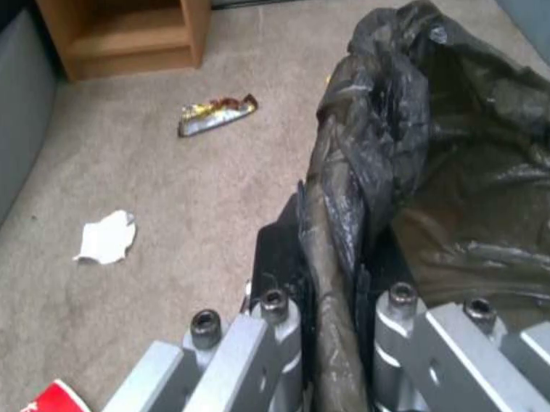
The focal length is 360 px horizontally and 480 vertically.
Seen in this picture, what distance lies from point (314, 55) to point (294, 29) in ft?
0.473

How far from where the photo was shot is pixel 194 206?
0.751 metres

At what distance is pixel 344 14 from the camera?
1.172 m

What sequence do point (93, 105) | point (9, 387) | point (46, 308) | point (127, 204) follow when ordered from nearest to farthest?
point (9, 387) < point (46, 308) < point (127, 204) < point (93, 105)

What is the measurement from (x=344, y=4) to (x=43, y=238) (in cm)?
102.7

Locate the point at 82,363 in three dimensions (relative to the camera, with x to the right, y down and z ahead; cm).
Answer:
(-31.0, 19.0, 58.0)

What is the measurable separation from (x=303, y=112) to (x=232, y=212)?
11.74 inches

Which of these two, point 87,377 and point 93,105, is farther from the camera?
point 93,105

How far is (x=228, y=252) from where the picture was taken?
67.9 cm

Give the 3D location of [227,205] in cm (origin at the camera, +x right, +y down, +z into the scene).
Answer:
(-9.8, 0.0, 74.7)

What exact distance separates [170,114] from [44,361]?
523mm

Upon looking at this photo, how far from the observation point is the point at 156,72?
3.502 feet

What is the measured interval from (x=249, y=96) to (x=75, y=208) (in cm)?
44.5

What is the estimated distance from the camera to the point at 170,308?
2.042 ft

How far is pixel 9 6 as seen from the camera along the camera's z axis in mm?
862

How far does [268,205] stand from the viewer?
2.418ft

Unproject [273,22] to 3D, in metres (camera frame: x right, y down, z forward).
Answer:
(-0.005, -0.456, 1.180)

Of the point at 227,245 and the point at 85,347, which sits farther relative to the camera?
the point at 227,245

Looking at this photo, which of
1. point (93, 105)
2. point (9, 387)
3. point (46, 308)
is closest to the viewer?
point (9, 387)

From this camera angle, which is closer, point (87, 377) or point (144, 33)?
point (87, 377)

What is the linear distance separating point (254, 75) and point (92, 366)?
0.686 metres

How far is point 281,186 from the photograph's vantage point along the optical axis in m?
0.763

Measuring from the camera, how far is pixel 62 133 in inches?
36.78
